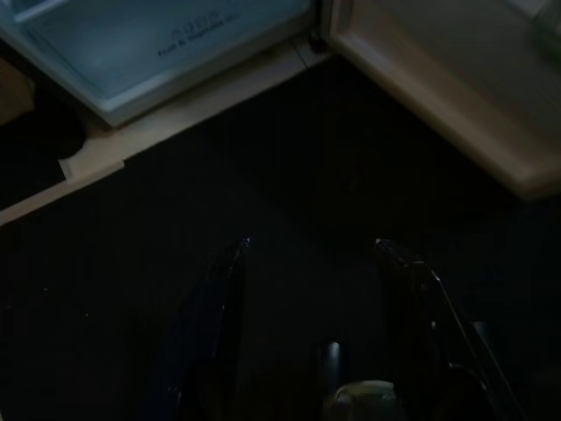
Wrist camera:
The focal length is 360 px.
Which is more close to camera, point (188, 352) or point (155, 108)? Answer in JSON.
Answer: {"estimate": "point (188, 352)"}
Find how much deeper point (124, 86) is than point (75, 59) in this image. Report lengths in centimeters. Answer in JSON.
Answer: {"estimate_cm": 7.0}
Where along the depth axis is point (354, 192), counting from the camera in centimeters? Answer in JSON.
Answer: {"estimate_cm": 48.6}
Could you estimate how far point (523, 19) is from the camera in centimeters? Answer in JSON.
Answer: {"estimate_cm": 28.5}
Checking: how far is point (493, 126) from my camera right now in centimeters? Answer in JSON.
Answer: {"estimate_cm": 41.9}
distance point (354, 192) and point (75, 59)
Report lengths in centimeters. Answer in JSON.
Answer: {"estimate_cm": 36.6}
